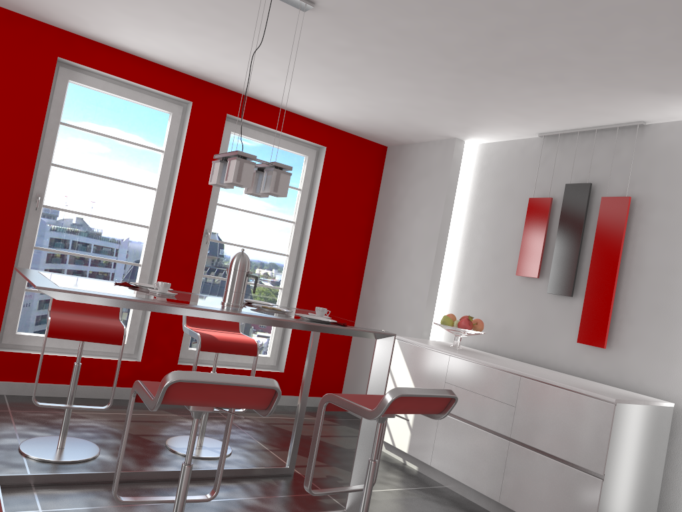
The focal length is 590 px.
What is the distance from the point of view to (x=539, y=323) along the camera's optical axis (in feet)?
14.1

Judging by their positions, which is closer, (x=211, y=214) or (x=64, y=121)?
(x=64, y=121)

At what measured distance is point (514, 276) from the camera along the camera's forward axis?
4563 millimetres

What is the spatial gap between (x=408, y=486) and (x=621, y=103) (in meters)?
2.74

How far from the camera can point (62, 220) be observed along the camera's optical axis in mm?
4381

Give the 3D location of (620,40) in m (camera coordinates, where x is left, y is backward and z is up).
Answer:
(-1.34, -2.84, 1.04)

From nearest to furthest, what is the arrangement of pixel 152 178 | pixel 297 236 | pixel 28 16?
pixel 28 16
pixel 152 178
pixel 297 236

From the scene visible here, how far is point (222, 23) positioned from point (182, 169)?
1.49 metres

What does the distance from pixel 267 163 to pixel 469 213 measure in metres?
2.63

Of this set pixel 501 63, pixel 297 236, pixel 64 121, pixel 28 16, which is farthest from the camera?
pixel 297 236

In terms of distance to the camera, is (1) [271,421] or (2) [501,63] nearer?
(2) [501,63]

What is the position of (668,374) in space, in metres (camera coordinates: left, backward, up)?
(-1.95, -3.51, -0.70)

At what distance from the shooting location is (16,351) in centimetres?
420

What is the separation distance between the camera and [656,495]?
11.0 feet

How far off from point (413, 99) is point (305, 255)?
1.82m

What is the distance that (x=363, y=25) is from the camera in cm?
321

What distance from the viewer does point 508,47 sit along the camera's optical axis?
3138mm

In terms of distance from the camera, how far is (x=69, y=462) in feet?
10.3

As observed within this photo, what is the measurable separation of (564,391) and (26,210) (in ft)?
12.4

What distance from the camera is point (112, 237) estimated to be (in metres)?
4.59

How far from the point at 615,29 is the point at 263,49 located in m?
2.11

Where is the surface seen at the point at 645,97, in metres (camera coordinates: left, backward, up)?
(-1.78, -3.47, 0.93)

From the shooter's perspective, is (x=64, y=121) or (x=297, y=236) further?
(x=297, y=236)
